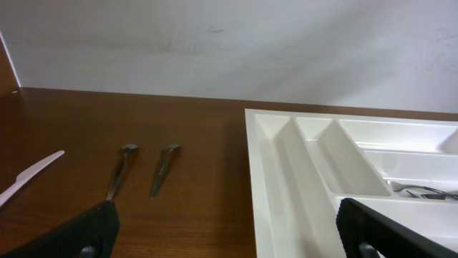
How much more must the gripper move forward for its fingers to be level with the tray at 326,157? roughly 293 mm
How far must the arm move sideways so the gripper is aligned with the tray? right by 179 mm
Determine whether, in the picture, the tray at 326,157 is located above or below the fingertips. above
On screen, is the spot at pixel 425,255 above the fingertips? no
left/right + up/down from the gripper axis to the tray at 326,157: right by 179 mm and down by 163 mm
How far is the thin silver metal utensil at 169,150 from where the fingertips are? roughly 336 mm
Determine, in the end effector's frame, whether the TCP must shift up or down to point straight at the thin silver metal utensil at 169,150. down
